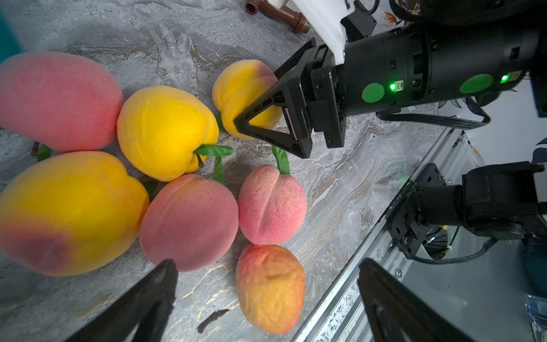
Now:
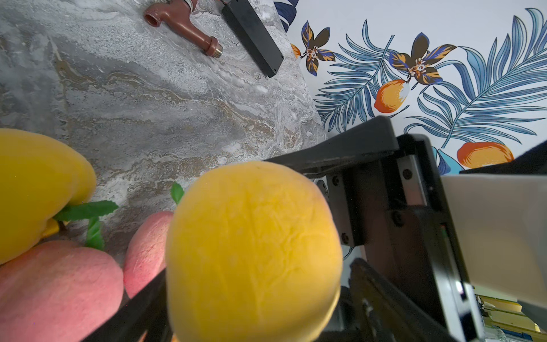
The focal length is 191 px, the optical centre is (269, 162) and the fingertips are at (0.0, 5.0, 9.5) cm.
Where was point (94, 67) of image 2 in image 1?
[213, 53]
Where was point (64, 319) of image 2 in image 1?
[206, 221]
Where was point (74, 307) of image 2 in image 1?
[211, 216]
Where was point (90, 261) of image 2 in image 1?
[218, 187]
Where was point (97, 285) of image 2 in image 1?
[223, 206]
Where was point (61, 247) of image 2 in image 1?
[199, 177]
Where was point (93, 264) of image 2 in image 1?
[220, 190]
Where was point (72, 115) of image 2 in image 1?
[201, 89]
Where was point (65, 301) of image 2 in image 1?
[205, 209]
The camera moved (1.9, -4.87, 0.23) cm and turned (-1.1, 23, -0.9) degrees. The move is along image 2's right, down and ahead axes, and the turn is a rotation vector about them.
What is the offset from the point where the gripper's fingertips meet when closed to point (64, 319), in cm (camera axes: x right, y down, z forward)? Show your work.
In image 1: (206, 221)
Lens distortion: small
Without the rotation = (206, 221) rotated by (1.1, -23, 0.9) degrees = (101, 230)
Shift in y = 230 - 319 = -89 px
Pixels from centre = 230 - 162 = 68 px
Depth = (focal length * move down - pixels from centre * move ahead) / shift = (191 * (-4.87) - 68 * 0.23) / (-89) = (-930.17 - 15.64) / (-89) = -945.81 / (-89) = 10.6 cm
Right of the camera ~ -11.3 cm
Down from the camera ~ 8.2 cm
From the fingertips = (right, down, depth) - fingertips = (-11.3, 8.2, 10.6) - (0.0, 5.0, 9.5) = (-11.3, 3.2, 1.1) cm
Between the fingers? no
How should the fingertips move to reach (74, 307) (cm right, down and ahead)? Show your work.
In image 1: (211, 216)
Lens distortion: small
Without the rotation = (211, 216) rotated by (1.1, -23, 0.9) degrees = (109, 223)
Shift in y = 223 - 307 = -84 px
Pixels from centre = 223 - 162 = 61 px
Depth = (focal length * move down - pixels from centre * move ahead) / shift = (191 * (-4.87) - 61 * 0.23) / (-84) = (-930.17 - 14.03) / (-84) = -944.2 / (-84) = 11.2 cm
Right of the camera ~ -11.4 cm
Down from the camera ~ 8.0 cm
From the fingertips = (right, down, depth) - fingertips = (-11.4, 8.0, 11.2) - (0.0, 5.0, 9.5) = (-11.4, 3.0, 1.7) cm
Between the fingers? no
